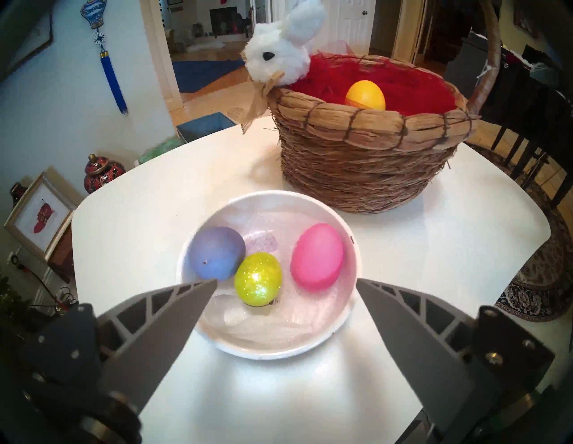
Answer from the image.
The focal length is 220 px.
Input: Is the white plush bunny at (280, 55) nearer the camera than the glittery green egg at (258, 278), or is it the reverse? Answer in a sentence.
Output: The white plush bunny at (280, 55) and the glittery green egg at (258, 278) differ in depth, and the closer of them is the glittery green egg.
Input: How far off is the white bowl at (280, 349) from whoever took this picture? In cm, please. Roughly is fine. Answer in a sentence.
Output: The camera is separated from the white bowl at (280, 349) by 12 centimeters.
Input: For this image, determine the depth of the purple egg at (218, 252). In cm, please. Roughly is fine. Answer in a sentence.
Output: The distance between the lens and the purple egg at (218, 252) is 16 centimeters.
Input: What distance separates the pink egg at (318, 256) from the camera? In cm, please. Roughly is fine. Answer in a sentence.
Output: The estimated depth of the pink egg at (318, 256) from the camera is 16 centimeters.
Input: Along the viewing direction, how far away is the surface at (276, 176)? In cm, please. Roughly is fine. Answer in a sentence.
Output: Measured from the camera, the surface at (276, 176) is 30 centimeters away.
